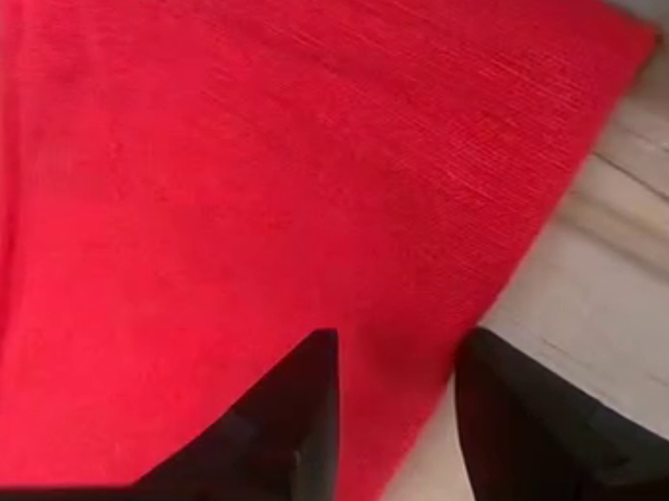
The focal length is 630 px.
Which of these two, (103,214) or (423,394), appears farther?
(103,214)

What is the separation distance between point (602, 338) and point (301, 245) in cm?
5.5

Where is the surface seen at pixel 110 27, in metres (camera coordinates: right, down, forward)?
(-0.047, -0.047, 0.130)

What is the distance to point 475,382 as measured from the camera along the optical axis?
0.291ft

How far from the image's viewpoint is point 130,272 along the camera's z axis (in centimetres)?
14.9

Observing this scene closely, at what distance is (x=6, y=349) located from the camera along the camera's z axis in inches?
7.43

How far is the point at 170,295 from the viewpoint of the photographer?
0.472 feet

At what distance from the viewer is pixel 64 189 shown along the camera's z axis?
0.153 meters

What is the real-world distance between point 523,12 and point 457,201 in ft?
0.098

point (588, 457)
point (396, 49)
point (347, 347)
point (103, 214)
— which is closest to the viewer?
point (588, 457)

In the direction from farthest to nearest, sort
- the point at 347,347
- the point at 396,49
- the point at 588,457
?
the point at 347,347
the point at 396,49
the point at 588,457

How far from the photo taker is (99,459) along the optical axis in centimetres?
18.1

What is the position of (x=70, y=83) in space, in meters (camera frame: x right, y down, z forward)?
(-0.060, -0.038, 0.142)

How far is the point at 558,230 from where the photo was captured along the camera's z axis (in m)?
0.098

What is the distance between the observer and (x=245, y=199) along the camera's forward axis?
0.124 m

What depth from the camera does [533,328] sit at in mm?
106

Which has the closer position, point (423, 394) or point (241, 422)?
point (241, 422)

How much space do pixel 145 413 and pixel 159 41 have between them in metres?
0.094

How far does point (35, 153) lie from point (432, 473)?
0.396 ft

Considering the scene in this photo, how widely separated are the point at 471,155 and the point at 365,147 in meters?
0.019

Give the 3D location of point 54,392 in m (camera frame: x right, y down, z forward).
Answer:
(-0.081, 0.041, 0.182)

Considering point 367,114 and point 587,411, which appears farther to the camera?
point 367,114

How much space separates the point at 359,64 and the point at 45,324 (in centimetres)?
12.2
